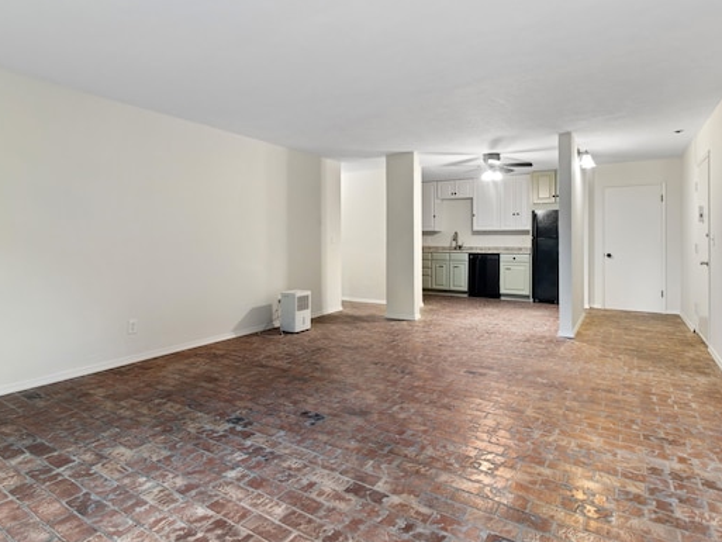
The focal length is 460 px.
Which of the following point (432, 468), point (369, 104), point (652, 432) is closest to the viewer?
point (432, 468)

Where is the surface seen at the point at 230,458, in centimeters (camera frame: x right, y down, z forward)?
(-70, 100, 246)

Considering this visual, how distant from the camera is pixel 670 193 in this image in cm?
712

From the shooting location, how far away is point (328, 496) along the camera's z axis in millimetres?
2103

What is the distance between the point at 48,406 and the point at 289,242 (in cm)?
364

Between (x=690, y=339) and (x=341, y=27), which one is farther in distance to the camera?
(x=690, y=339)

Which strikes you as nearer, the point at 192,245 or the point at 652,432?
the point at 652,432

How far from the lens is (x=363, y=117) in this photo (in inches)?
182

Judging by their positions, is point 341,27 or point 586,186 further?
point 586,186

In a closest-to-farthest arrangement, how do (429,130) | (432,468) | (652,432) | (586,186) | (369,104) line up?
1. (432,468)
2. (652,432)
3. (369,104)
4. (429,130)
5. (586,186)

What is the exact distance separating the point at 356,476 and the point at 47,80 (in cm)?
372

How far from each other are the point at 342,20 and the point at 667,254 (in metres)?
6.72

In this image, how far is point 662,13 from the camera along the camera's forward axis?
2555 mm

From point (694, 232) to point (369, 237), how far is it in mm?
4763

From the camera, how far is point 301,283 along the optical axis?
259 inches

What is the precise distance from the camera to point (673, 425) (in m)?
2.96

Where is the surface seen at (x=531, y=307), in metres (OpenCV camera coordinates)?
(2.87, 0.61, 7.92)

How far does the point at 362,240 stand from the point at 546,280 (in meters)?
3.40

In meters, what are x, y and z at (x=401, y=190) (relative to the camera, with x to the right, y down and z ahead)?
(0.58, -1.16, 6.64)

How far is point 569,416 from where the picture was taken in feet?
10.2

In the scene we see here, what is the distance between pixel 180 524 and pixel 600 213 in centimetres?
756

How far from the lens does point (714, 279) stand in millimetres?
4500

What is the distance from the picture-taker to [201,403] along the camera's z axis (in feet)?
10.8
